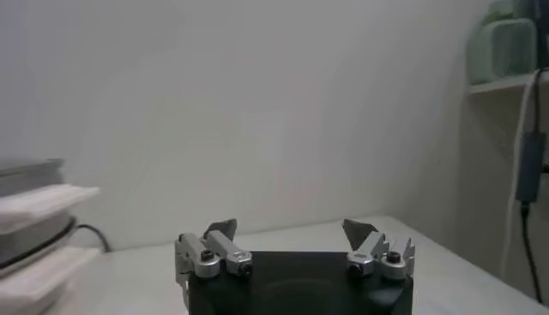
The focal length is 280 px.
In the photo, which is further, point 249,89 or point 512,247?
point 512,247

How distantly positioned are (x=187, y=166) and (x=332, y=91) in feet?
1.166

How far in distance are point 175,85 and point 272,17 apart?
24.8cm

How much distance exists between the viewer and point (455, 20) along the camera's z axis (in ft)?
2.076

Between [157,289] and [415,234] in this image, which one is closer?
[157,289]

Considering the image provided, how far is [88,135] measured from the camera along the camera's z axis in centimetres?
58.0

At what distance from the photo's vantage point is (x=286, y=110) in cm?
61.2

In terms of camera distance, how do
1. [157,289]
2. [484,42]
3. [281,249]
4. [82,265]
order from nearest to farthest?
[82,265] → [157,289] → [281,249] → [484,42]

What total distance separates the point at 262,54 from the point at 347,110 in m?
0.223

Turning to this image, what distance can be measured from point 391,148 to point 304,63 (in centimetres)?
27.9

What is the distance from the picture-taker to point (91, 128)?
579mm

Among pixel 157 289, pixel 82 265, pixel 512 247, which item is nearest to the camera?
pixel 82 265

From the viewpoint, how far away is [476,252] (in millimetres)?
707

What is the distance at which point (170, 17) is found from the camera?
566 mm

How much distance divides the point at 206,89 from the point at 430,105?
0.509m

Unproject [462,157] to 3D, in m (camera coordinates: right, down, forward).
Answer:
(0.447, -0.002, 0.673)

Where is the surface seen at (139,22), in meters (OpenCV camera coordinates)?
(-0.279, -0.274, 0.561)

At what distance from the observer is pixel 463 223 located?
694mm

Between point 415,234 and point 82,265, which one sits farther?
point 415,234

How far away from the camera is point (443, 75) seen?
2.114ft

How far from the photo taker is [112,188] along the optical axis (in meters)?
0.590

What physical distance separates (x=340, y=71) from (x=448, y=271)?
1.407ft

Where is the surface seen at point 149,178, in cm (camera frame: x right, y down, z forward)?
(-27.2, 4.2, 59.6)
